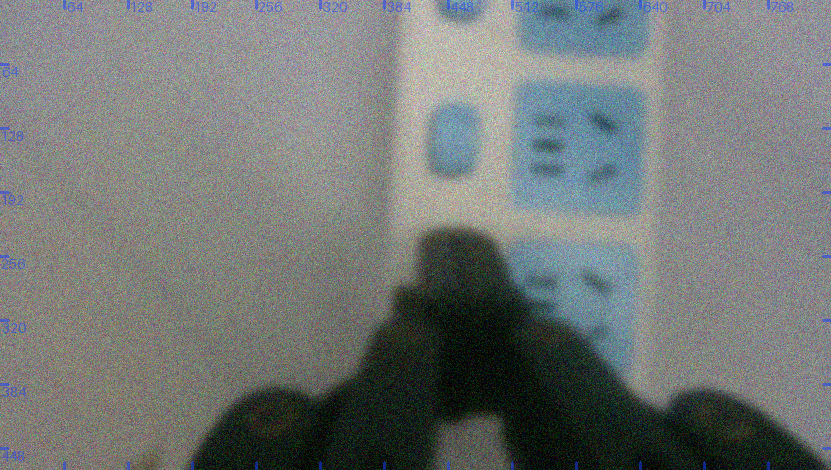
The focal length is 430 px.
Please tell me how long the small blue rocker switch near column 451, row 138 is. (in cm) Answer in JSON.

{"estimate_cm": 1.9}

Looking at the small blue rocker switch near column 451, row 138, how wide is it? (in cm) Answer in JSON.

{"estimate_cm": 1.2}

